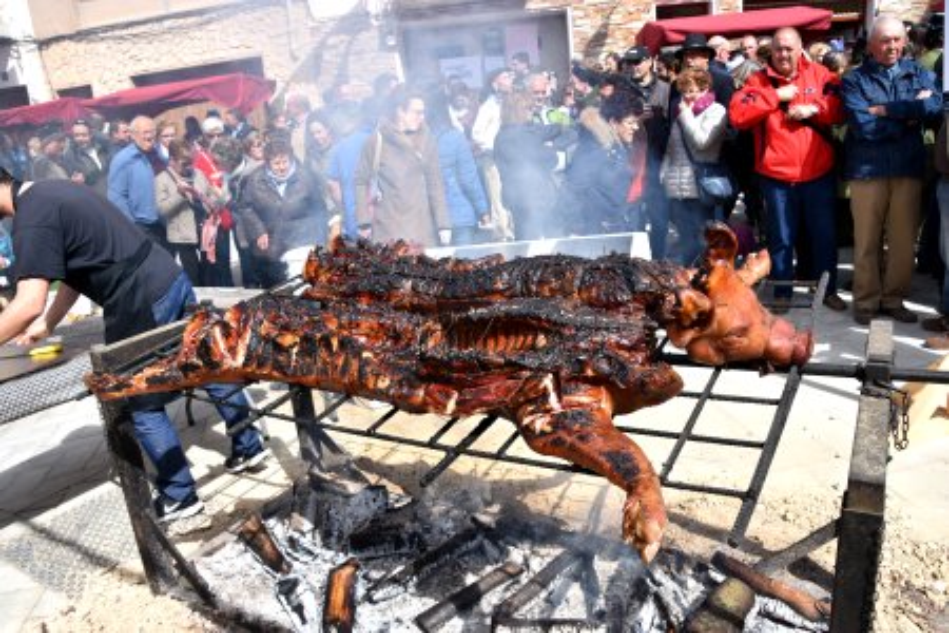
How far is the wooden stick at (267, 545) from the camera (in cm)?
357.8
